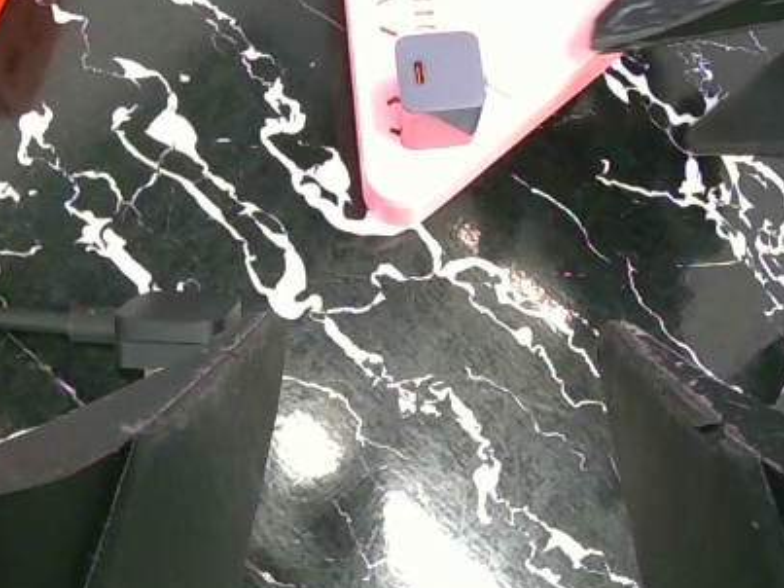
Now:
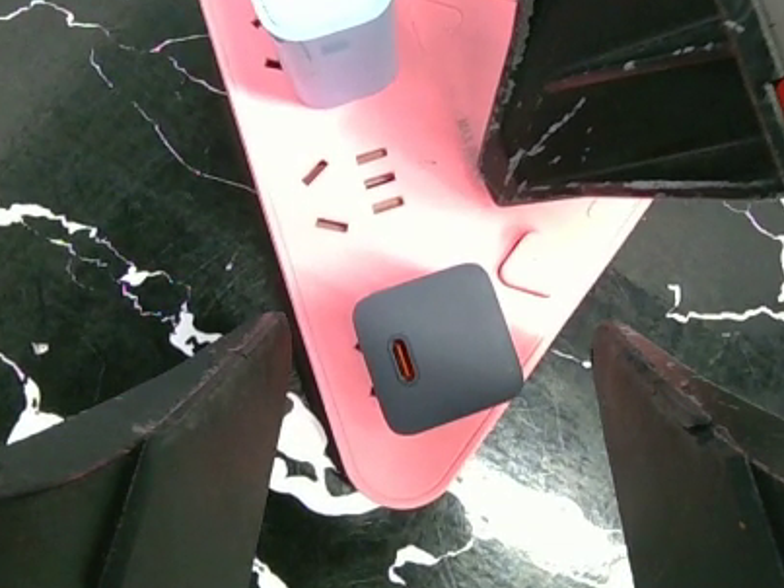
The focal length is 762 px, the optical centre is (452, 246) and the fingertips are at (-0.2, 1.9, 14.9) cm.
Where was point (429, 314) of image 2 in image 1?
[439, 51]
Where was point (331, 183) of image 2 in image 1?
[393, 8]
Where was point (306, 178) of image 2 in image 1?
[378, 2]
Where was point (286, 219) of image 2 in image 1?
[360, 24]
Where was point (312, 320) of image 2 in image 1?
[362, 95]
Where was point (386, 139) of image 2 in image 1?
out of view
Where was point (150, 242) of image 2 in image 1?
[266, 37]
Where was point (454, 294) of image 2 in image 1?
[455, 45]
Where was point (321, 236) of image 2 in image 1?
[380, 37]
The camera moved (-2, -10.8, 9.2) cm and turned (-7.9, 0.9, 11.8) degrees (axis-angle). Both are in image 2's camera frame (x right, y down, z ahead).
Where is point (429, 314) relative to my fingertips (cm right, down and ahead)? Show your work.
Same point in image 1: (439, 51)
Lens distortion: small
With the camera's turn undone = (439, 51) rotated by (7.9, -0.9, -11.8) degrees = (374, -57)
Disparity in y = -57 - 314 = -371 px
Pixels from centre = -57 - 246 = -303 px
Depth = (focal length * move down - pixels from centre * move ahead) / disparity = (762 * (-10.8) - (-303) * 9.2) / (-371) = (-8229.6 - (-2787.6)) / (-371) = -5442 / (-371) = 14.7 cm
Right of the camera = (x - centre x) * depth / focal length = (429 - 452) * 14.7 / 762 = -0.4 cm
Down from the camera = (y - centre y) * depth / focal length = (314 - 246) * 14.7 / 762 = 1.3 cm
Offset = (right, down, depth) - fingertips = (-0.4, 1.3, 14.7) - (-0.2, 1.9, 14.9) = (-0.2, -0.6, -0.2) cm
Between the fingers? yes
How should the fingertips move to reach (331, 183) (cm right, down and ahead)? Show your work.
Same point in image 1: (393, 8)
Lens distortion: small
With the camera's turn undone = (393, 8) rotated by (7.9, -0.9, -11.8) degrees = (316, -93)
Disparity in y = -93 - 183 = -276 px
Pixels from centre = -93 - 246 = -339 px
Depth = (focal length * move down - pixels from centre * move ahead) / disparity = (762 * (-10.8) - (-339) * 9.2) / (-276) = (-8229.6 - (-3118.8)) / (-276) = -5110.8 / (-276) = 18.5 cm
Right of the camera = (x - centre x) * depth / focal length = (331 - 452) * 18.5 / 762 = -2.9 cm
Down from the camera = (y - centre y) * depth / focal length = (183 - 246) * 18.5 / 762 = -1.5 cm
Offset = (right, down, depth) - fingertips = (-2.9, -1.5, 18.5) - (-0.2, 1.9, 14.9) = (-2.7, -3.4, 3.6) cm
Between the fingers? no
